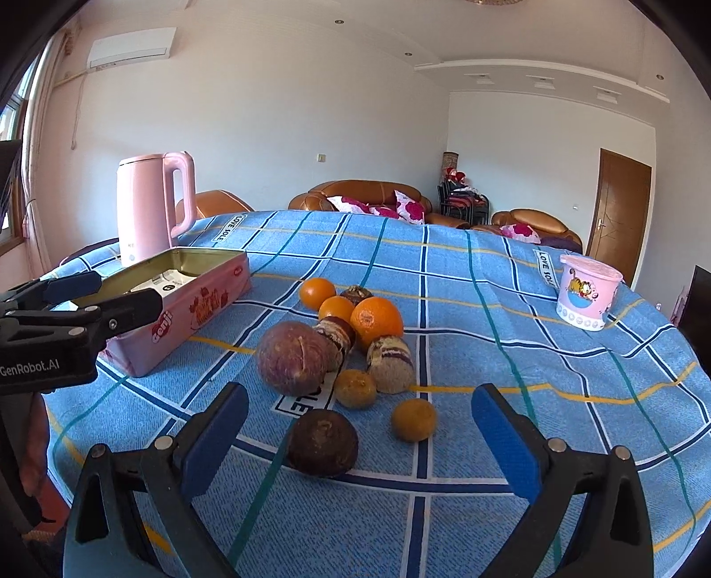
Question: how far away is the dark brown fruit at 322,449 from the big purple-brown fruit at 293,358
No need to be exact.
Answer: 56 mm

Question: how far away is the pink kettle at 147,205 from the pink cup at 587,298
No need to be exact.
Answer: 721 mm

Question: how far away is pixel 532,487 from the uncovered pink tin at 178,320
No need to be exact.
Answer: 264 mm

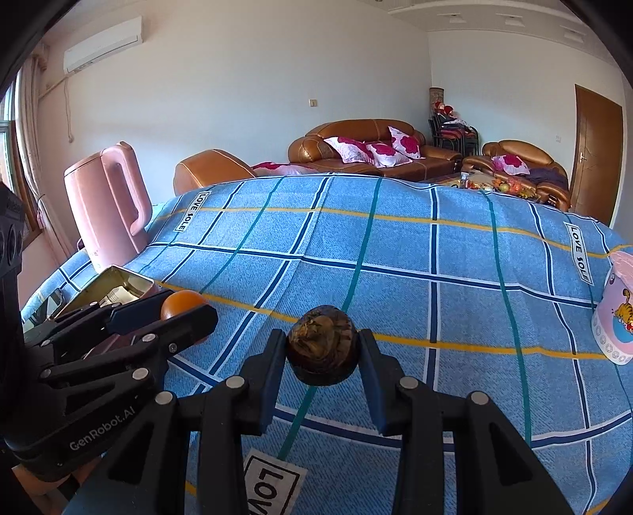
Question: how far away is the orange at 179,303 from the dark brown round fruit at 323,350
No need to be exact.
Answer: 92 mm

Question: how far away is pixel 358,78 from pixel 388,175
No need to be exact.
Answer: 1601 mm

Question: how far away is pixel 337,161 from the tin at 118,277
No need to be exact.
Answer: 2079 mm

